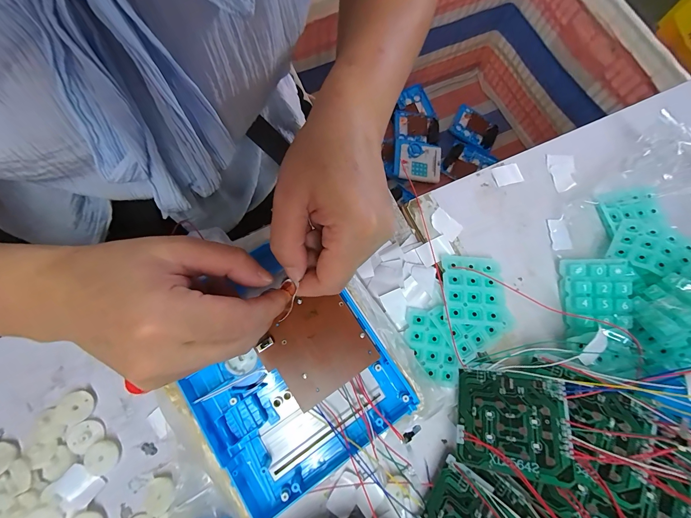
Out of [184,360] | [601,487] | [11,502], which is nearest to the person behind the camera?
[184,360]

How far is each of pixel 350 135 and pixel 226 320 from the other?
0.416 ft

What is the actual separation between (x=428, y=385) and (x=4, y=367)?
34.2cm

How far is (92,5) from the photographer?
13.2cm

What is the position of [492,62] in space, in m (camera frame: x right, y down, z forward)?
(0.523, -0.701, 1.116)

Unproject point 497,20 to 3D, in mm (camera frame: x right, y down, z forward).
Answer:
(492, -772, 1012)

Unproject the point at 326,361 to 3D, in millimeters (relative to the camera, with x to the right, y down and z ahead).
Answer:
(-14, 76, 230)

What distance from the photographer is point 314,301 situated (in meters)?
0.242

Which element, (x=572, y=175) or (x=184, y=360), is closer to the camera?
(x=184, y=360)

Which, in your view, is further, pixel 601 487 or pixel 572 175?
pixel 572 175

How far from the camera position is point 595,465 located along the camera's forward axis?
19.7cm

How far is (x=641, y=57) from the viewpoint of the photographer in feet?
2.412

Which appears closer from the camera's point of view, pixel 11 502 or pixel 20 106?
pixel 20 106

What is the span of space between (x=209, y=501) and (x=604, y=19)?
1.206 m

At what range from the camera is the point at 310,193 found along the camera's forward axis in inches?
6.99

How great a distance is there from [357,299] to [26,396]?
27.6 centimetres

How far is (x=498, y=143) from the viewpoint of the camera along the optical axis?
45.72 inches

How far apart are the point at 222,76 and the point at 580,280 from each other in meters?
0.317

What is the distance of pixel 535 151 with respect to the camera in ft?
1.064

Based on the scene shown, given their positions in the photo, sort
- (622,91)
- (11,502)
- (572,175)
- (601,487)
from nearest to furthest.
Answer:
(601,487), (11,502), (572,175), (622,91)

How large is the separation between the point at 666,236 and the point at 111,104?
16.53 inches

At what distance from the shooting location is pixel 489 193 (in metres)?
0.305

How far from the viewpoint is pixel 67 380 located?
0.255 meters
